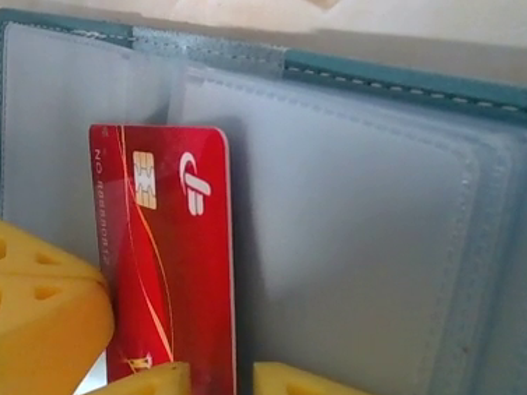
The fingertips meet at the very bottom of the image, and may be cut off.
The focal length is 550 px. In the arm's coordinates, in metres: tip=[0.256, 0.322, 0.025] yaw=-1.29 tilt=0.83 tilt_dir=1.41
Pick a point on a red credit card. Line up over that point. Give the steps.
Red credit card: at (158, 176)
Spot straight below the gripper: (231, 385)
Offset right in the image: about -0.018 m
Offset up in the image: about 0.034 m
Image right, in the arm's axes = (cos(yaw), sin(yaw)) = (cos(-1.29), sin(-1.29)) = (0.277, -0.961)
Image up, in the arm's axes = (-sin(yaw), cos(yaw)) = (0.961, 0.277)
Move = offset right * image right + offset up * image up = -0.018 * (0.277, -0.961) + 0.034 * (0.961, 0.277) = (0.028, 0.027) m
Goal = tip + move = (0.256, 0.322) + (0.028, 0.027) = (0.284, 0.349) m
Length of the move = sqrt(0.028^2 + 0.027^2) = 0.039 m
Lined up already (within 0.02 m)? 0.039 >= 0.02, so no
